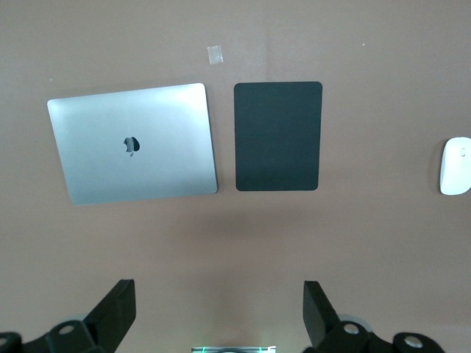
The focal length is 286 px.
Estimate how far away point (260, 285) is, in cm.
62.5
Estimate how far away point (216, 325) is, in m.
0.654
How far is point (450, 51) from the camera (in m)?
0.502
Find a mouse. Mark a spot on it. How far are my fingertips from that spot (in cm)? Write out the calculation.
Where the fingertips would meet: pixel (220, 287), depth ≈ 16.4 cm
Mouse: pixel (455, 165), depth ≈ 53.5 cm
Ahead = object depth − fingertip depth = 53.5 − 16.4 = 37.1 cm
Right of the fingertips ≈ 42.2 cm
Down from the fingertips ≈ -8.9 cm
Straight-line distance = √(ahead² + right² + down²) = √(37.1² + 42.2² + (-8.9)²) = 56.9 cm
